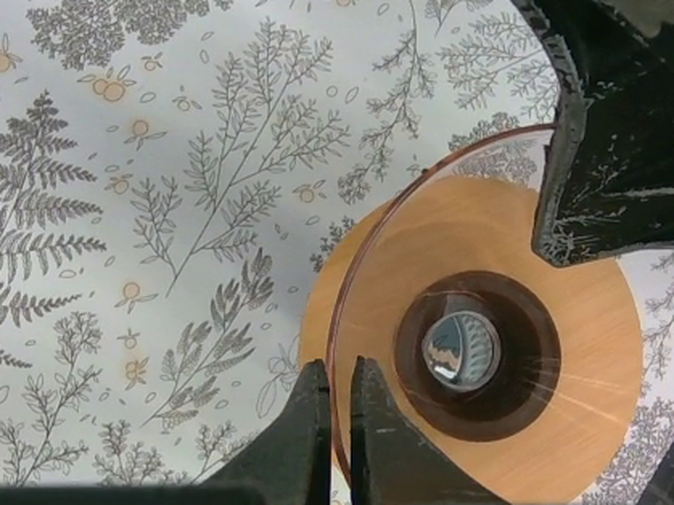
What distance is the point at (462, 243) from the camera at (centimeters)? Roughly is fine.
The point at (462, 243) appears at a camera distance of 21cm.
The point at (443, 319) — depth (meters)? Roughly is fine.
The point at (443, 319) is at a depth of 0.21m.
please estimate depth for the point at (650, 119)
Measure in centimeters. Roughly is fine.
In camera coordinates, the point at (650, 119) has a depth of 12cm.
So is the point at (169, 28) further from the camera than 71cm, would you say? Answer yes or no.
No.
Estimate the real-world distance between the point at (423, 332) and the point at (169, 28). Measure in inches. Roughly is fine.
Straight-line distance, the point at (423, 332) to the point at (169, 28): 10in.
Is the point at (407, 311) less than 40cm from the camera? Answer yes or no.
Yes.
